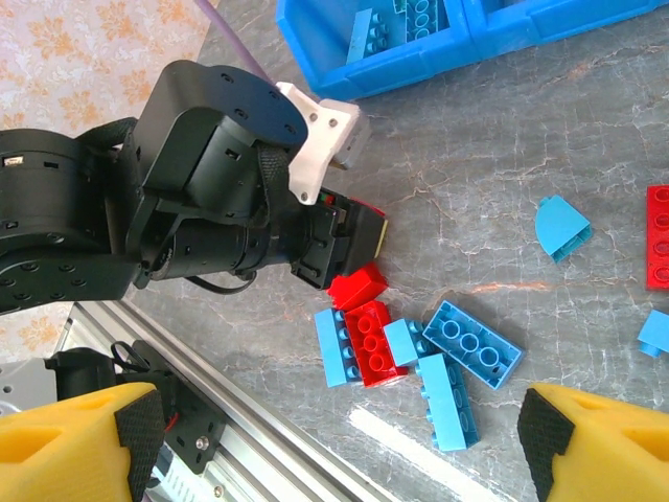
### Suppose the blue brick at (338,355) gets packed so it sits right over the light blue lego at (562,229). In the photo, does the blue brick at (338,355) move right or left?
right

### A crop window is centered on the blue brick at (338,355). To re-center it on the light blue lego at (562,229), which way should it slide, left or right?
right

